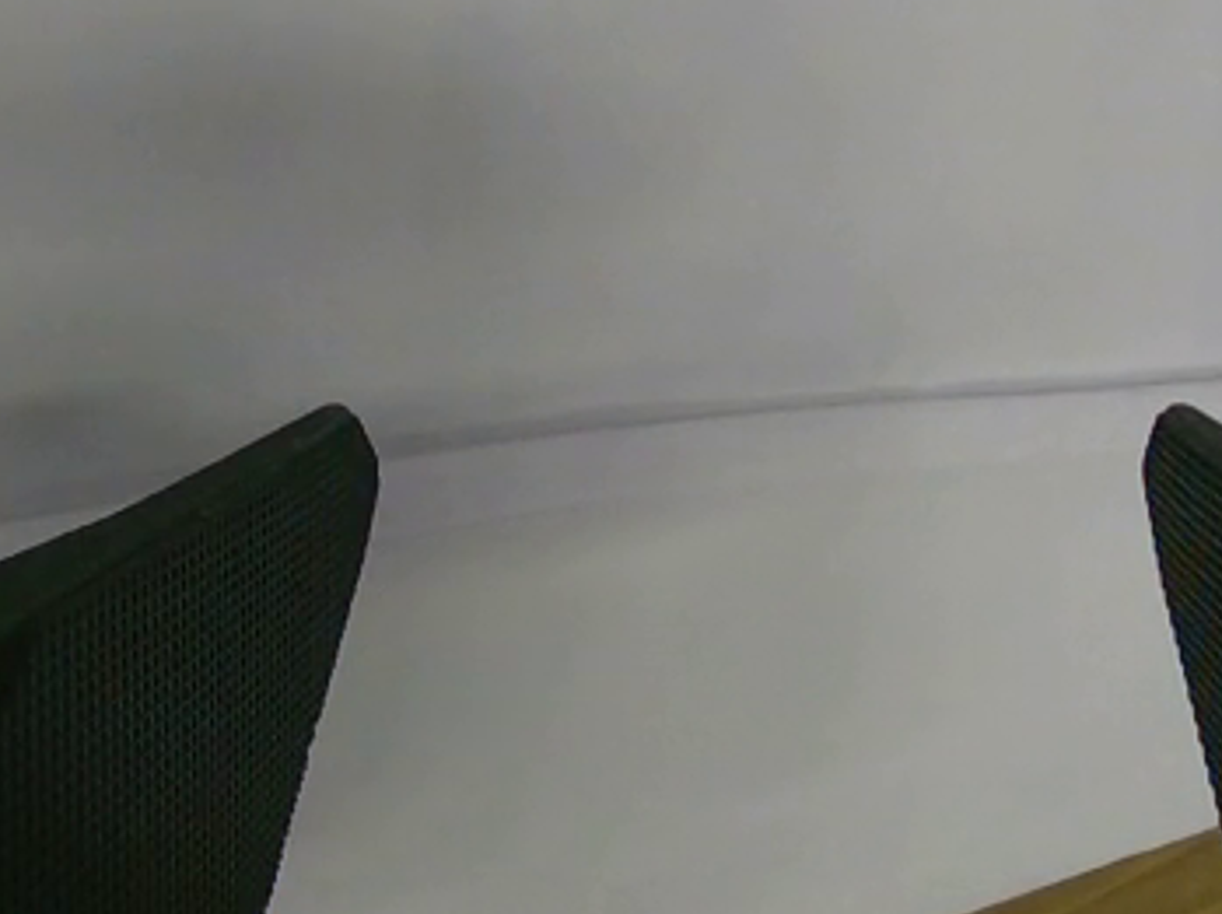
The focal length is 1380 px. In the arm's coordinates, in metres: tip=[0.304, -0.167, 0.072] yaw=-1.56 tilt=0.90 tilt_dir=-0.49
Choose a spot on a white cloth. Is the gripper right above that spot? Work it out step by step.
White cloth: at (800, 43)
Going straight down, the gripper lands at: (560, 361)
Error right in the picture ≈ 0.039 m
Error up in the picture ≈ 0.046 m
Picture right, in the arm's axes = (cos(yaw), sin(yaw)) = (cos(-1.56), sin(-1.56)) = (0.011, -1.000)
Picture up, in the arm's axes = (-sin(yaw), cos(yaw)) = (1.000, 0.011)
Move = error right × picture right + error up × picture up = 0.039 × (0.011, -1.000) + 0.046 × (1.000, 0.011) = (0.046, -0.038) m
Target = tip + move = (0.304, -0.167) + (0.046, -0.038) = (0.350, -0.205) m
Length of the move = √(0.046² + (-0.038)²) = 0.060 m
Lined up (within 0.02 m)? 0.060 ≥ 0.02, so no
